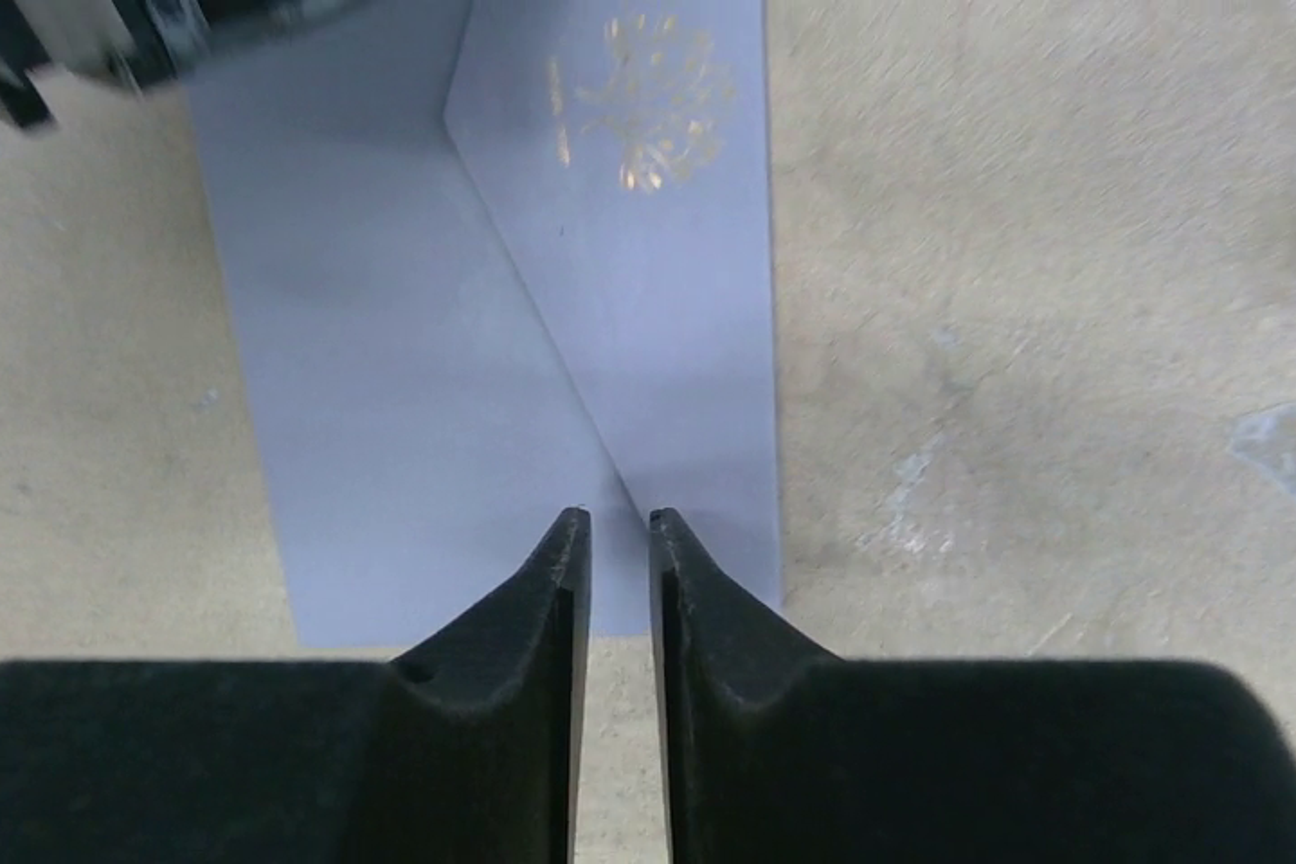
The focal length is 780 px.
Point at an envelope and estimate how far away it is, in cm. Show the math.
Position in the image: (483, 166)
Endpoints: (235, 327), (771, 309)
Span in pixels = √((771 − 235)² + (327 − 309)²) = 536 px
Real span ≈ 11.1 cm
Depth = focal length × real span / span in pixels = 780 × 11.1 / 536 = 16.2 cm
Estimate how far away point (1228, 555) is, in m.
0.169
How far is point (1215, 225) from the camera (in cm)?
15.0
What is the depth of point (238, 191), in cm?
15.4
